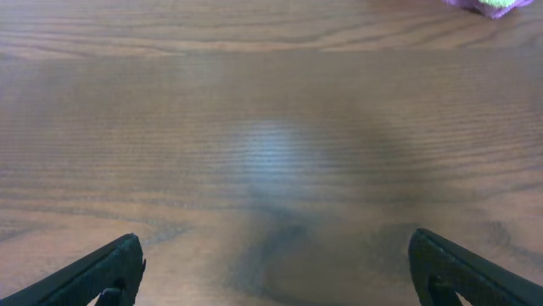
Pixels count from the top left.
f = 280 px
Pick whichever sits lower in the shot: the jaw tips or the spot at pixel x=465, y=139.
the jaw tips

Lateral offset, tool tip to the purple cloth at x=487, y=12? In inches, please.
9.3 in right

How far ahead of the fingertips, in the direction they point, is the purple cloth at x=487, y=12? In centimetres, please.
26.4 cm

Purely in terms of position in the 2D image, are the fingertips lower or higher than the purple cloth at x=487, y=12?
lower

